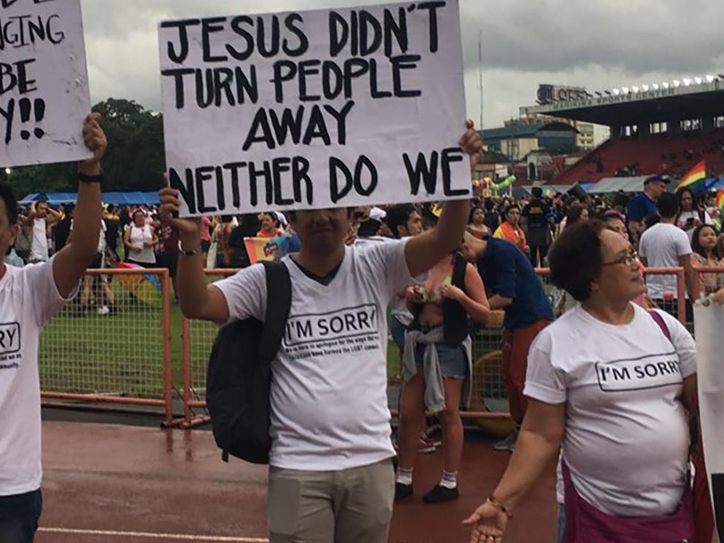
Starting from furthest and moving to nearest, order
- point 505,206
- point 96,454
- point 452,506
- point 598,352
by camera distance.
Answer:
point 505,206, point 96,454, point 452,506, point 598,352

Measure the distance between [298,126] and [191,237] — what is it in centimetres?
57

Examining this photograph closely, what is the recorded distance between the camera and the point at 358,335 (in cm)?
373

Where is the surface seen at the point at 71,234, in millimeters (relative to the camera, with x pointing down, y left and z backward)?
(-128, 1009, -3642)

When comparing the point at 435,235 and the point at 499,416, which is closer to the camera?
the point at 435,235

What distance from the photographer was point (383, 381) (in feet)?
12.4

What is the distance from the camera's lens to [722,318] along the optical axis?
348 cm

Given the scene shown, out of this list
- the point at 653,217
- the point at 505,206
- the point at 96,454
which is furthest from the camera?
the point at 505,206

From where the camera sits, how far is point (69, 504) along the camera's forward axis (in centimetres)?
691

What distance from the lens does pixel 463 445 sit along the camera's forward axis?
826cm

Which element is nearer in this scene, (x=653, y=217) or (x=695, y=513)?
(x=695, y=513)

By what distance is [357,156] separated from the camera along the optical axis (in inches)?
151

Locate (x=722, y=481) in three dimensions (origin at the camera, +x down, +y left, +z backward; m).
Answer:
(0.65, -1.10, -3.38)

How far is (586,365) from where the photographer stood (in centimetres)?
339

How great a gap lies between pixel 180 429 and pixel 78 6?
591 cm

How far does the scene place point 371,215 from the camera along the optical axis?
44.4 ft

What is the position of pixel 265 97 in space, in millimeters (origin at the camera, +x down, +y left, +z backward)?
(-628, 346, -3830)

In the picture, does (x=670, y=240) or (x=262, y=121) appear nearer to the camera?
(x=262, y=121)

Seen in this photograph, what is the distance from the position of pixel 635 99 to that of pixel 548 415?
245ft

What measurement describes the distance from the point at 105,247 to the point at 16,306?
1709 cm

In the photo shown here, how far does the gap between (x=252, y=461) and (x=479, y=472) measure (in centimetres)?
440

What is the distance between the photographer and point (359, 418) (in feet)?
11.9

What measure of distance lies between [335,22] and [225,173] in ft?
2.28
